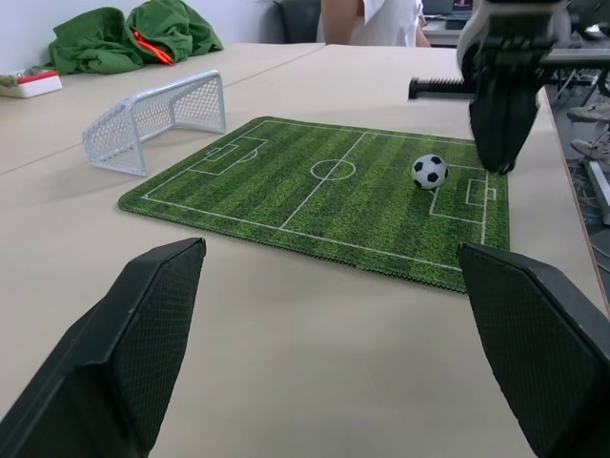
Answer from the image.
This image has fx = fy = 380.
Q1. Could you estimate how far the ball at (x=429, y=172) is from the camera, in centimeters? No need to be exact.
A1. Close to 24 cm.

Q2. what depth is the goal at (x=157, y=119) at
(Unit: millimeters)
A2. Maybe 378 mm.

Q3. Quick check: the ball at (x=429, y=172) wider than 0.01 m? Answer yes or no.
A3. Yes.

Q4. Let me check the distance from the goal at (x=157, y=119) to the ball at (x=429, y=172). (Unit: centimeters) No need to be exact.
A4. 28 cm

